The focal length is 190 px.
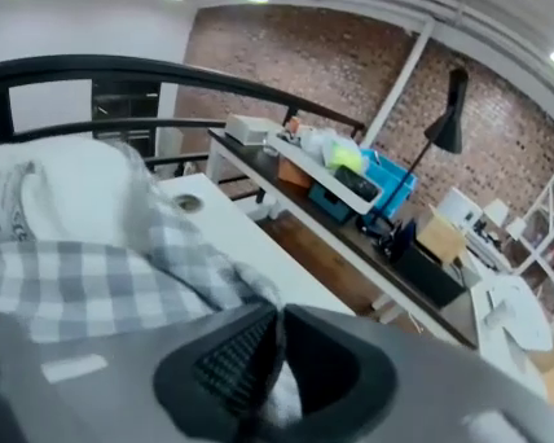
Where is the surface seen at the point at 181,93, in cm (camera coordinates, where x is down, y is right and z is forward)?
(-377.4, -287.6, 484.4)

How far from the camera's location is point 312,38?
2263 millimetres

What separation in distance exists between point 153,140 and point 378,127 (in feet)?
19.38

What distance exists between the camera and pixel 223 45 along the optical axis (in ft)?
11.15

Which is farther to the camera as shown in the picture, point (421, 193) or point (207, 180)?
point (421, 193)

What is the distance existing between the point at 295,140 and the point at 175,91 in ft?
20.62

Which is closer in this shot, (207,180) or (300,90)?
(207,180)

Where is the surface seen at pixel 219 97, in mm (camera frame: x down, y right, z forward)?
(-2811, -1335, 3894)

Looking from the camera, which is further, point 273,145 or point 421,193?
point 421,193

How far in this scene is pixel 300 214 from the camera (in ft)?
1.95

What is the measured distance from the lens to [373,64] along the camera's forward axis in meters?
1.92

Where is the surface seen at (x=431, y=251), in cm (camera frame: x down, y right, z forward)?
(8.5, 40.6, 43.2)

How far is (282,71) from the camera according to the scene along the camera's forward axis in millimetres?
2776

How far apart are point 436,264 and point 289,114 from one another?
1.19 metres

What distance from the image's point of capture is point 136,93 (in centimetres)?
409.2

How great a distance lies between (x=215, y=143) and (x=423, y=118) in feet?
7.92

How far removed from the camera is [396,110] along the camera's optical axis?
1968 mm

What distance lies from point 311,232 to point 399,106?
1921mm

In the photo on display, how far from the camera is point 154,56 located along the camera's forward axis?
368.2 centimetres

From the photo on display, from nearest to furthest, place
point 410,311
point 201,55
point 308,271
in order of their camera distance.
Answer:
point 410,311
point 308,271
point 201,55

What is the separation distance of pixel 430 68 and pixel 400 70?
36.9cm

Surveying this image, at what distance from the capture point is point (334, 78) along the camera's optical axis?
230.8cm

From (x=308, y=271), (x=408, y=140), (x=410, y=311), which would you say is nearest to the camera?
(x=410, y=311)
